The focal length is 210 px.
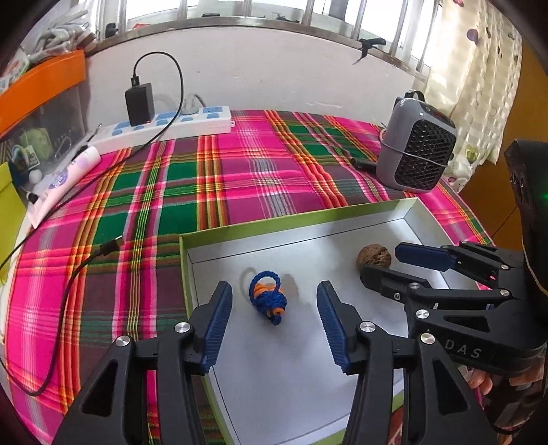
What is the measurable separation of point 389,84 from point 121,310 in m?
0.74

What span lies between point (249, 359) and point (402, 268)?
0.521 feet

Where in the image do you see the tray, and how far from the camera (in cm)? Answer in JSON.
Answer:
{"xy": [404, 212], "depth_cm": 21.4}

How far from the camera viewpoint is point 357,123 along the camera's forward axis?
446 millimetres

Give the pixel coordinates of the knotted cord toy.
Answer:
(269, 298)

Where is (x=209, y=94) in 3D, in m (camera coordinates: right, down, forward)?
(-0.145, -0.312, 0.385)

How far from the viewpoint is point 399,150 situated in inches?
8.34

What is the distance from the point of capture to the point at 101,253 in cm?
13.9

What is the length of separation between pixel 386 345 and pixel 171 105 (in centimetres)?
53.4

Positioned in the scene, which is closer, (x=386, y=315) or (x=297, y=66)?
(x=386, y=315)

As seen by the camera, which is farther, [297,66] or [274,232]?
[297,66]

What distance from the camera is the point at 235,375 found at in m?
0.11

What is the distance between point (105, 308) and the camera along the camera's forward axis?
11.6 centimetres

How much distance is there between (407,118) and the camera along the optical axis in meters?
0.18

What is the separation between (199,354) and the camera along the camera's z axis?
0.216ft

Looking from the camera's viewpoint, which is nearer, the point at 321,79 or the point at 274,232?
the point at 274,232

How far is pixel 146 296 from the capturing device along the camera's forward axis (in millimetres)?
131

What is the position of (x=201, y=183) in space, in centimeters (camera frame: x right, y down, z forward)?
(-7.8, -5.3, 21.5)

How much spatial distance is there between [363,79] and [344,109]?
0.366 ft
